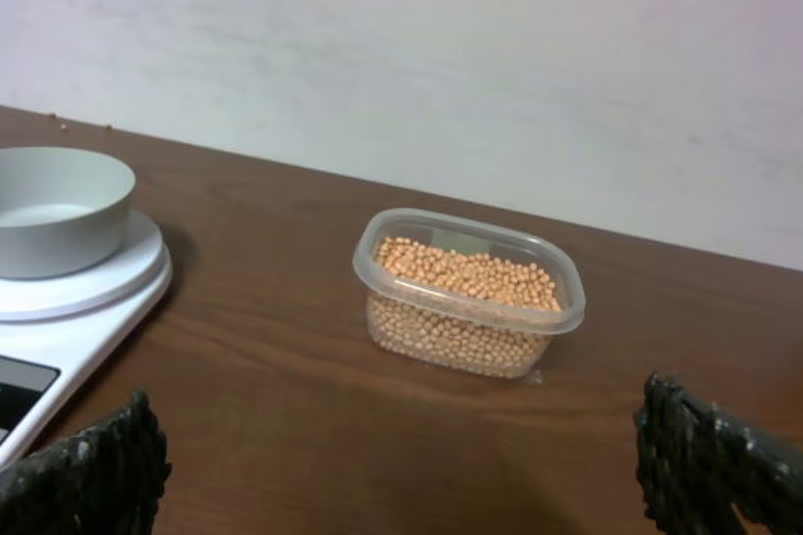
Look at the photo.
Along the gripper's pointing direction, the container @ (461, 332) lies ahead of the fingertips by 0.198 meters.
The bowl @ (23, 207) sits 0.379 meters from the gripper's fingertips.
Compared with the fingertips, the white scale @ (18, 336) sits off to the side by 0.216 meters left.
